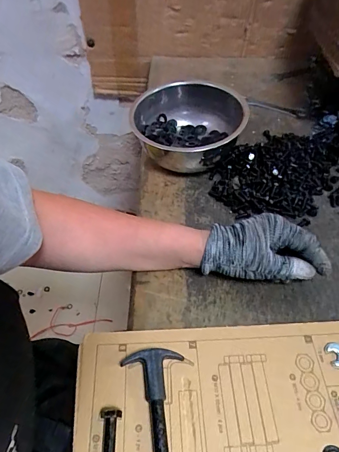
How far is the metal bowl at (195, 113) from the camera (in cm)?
48.6
